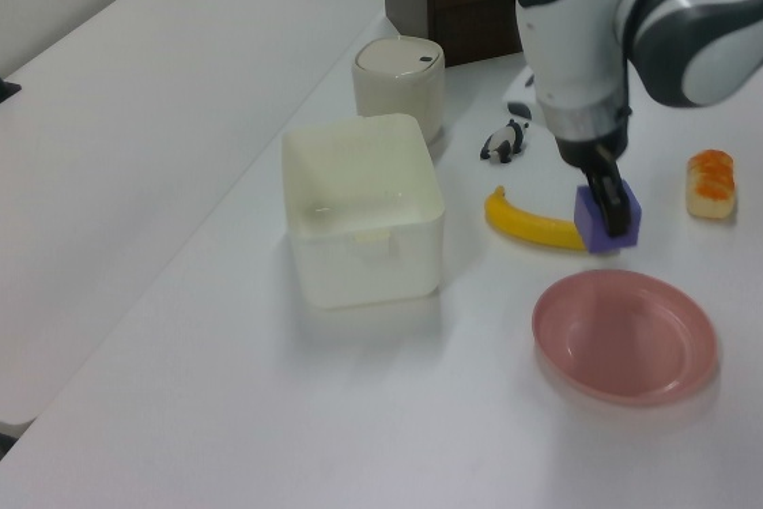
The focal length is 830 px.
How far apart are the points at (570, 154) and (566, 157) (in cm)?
1.3
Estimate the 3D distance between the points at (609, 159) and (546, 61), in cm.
15.9
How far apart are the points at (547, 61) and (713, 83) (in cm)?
14.9
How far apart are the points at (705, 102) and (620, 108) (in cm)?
11.9
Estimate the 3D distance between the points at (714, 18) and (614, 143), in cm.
20.6
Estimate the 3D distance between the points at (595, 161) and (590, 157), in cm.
0.8
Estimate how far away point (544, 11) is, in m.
0.742
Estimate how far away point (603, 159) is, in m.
0.875
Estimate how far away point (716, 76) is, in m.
0.697
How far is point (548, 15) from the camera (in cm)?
74.3
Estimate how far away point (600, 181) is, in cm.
89.6
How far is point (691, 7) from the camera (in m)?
0.701
